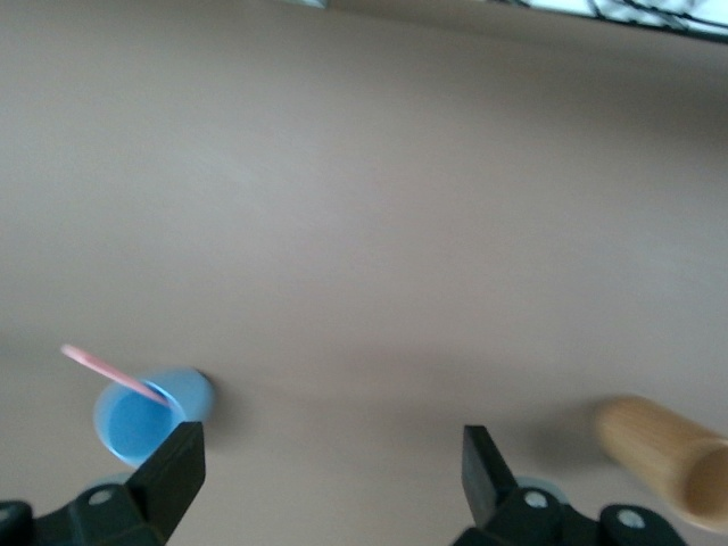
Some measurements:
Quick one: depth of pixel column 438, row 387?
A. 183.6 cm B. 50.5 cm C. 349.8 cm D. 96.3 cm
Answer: B
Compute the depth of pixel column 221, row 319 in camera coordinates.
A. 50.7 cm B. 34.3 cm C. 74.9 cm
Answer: A
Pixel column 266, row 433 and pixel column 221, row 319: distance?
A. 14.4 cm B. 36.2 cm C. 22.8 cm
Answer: A
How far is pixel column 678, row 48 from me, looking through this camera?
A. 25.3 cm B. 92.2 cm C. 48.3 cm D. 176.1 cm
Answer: C
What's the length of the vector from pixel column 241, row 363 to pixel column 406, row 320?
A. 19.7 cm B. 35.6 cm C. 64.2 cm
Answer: A
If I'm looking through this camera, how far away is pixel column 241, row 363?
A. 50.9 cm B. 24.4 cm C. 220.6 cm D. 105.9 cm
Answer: A
